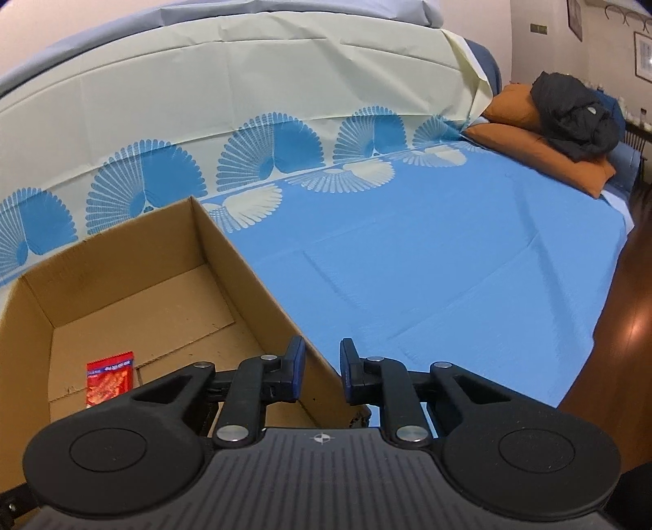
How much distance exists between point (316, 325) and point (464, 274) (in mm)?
220

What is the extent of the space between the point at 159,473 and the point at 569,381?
0.367 m

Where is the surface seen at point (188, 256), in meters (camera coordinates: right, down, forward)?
(-0.184, -0.023, 0.387)

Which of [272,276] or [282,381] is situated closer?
[282,381]

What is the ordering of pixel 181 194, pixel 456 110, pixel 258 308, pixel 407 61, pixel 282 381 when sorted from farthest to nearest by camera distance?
pixel 456 110 > pixel 407 61 > pixel 181 194 > pixel 258 308 > pixel 282 381

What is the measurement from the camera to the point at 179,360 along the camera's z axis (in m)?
0.280

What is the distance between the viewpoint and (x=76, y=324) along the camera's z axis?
318 mm

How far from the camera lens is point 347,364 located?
10.7cm

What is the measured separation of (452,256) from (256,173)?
46.0 cm

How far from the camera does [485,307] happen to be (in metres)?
0.341

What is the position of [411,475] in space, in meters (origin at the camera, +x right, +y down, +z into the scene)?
(0.016, 0.036, 0.044)

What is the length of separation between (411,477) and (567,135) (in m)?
1.050

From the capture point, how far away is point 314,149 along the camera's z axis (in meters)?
0.703

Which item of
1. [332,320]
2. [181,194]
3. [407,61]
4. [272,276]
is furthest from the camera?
[407,61]

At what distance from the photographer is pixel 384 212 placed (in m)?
0.541

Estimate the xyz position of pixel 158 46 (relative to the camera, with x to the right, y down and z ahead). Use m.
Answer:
(-0.345, -0.476, 0.433)

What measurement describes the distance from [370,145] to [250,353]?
68.4 cm

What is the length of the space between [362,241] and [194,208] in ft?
0.835

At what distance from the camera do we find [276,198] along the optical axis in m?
0.605

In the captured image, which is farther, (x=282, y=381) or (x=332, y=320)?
(x=332, y=320)

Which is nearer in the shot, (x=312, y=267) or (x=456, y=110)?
(x=312, y=267)

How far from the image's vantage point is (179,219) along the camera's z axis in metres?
0.352

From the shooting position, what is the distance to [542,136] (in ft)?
2.400
